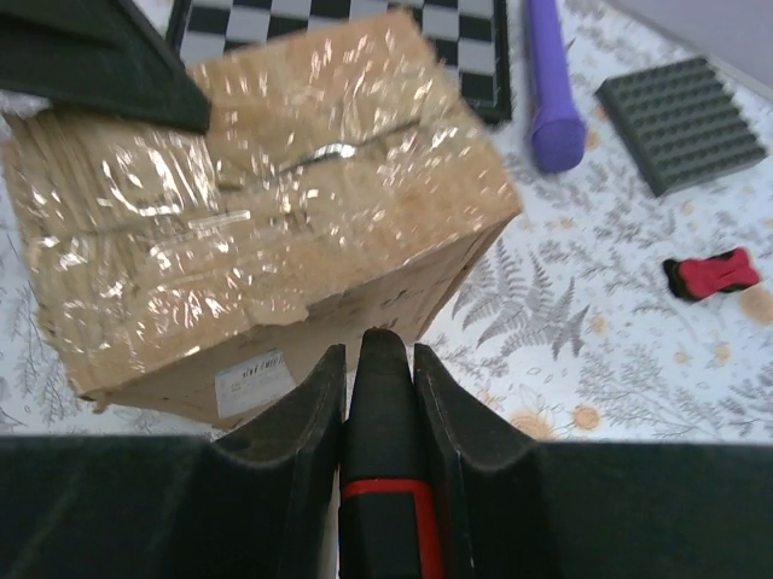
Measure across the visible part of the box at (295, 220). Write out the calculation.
True span ≈ 16.5 cm
Opposite edges: (38, 296), (500, 160)
Apparent span = sqrt((500 - 38)^2 + (296 - 160)^2) = 482 px
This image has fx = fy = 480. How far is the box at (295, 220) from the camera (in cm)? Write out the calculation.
Distance = focal length * true span / apparent span = 480 * 16.5 / 482 = 16.4 cm
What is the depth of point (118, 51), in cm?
16.1
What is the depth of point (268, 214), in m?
0.16
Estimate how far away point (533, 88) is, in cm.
47.4
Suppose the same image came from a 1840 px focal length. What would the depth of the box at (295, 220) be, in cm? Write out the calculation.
Distance = focal length * true span / apparent span = 1840 * 16.5 / 482 = 63.0 cm
